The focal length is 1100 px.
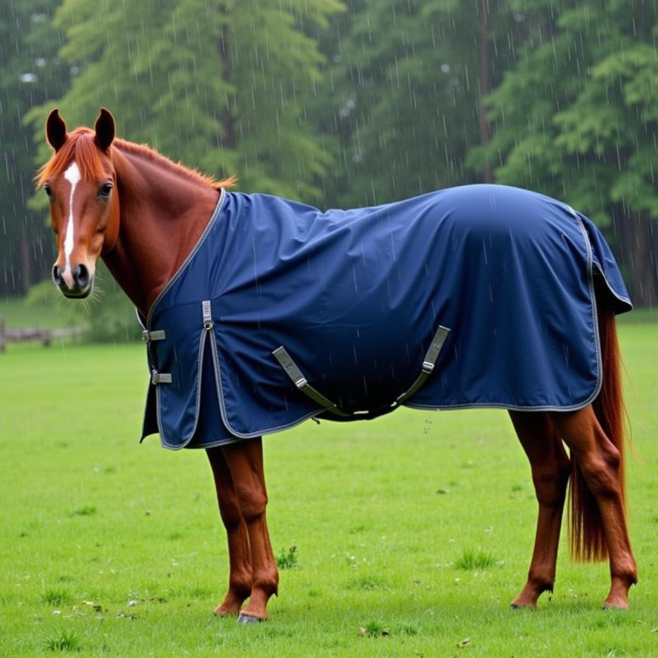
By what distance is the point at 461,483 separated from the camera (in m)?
10.9

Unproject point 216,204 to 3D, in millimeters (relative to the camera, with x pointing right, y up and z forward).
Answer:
(-657, 724, 6430)

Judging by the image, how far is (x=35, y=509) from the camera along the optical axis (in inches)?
414

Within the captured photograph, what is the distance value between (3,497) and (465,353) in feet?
22.1

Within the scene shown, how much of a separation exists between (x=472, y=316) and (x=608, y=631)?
5.94 ft

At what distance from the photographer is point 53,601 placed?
22.7 ft

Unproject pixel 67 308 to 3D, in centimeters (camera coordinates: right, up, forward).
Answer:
(-1019, 81, 4306)

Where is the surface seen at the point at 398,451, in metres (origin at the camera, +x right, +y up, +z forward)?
(0.86, -1.50, 13.55)

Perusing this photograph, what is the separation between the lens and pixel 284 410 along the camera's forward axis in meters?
6.15

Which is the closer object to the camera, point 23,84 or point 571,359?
point 571,359

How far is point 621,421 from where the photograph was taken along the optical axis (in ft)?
21.0

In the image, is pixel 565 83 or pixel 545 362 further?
pixel 565 83

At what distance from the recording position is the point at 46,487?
1176 cm

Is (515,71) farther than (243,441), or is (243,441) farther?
(515,71)

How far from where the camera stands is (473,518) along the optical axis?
30.1ft

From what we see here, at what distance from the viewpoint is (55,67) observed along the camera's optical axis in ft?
205

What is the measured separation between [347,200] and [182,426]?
47.4 m

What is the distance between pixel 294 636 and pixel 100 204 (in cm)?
247

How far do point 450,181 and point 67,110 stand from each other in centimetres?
1825

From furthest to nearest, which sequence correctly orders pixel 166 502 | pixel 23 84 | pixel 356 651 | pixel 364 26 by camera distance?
pixel 23 84
pixel 364 26
pixel 166 502
pixel 356 651

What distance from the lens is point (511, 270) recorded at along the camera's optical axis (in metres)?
6.06

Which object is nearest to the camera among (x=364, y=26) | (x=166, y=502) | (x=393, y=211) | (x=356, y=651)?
(x=356, y=651)

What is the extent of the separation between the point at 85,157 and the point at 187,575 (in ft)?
10.3
